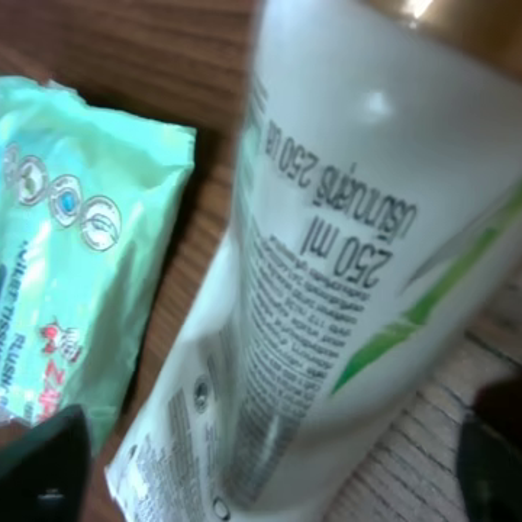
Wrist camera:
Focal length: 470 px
How far forward, along the gripper's axis, is the pale green wipes pouch @ 89,166 from the tips of the jaws? Reply in plain English.
=> For the fingertips to be even with the pale green wipes pouch @ 89,166, the arm must advance 5.3 centimeters.
In order to align with the pale green wipes pouch @ 89,166, should the arm translate left or right? Reply in plain English.
=> To line up with the pale green wipes pouch @ 89,166, the gripper must shift left.
Where does the pale green wipes pouch @ 89,166 lie vertically with respect to the gripper's line of approach, according to the wrist camera? Reply in plain English.
=> The TCP, moving up or down in the tool frame to center on the pale green wipes pouch @ 89,166, needs to go 4.1 centimeters up.
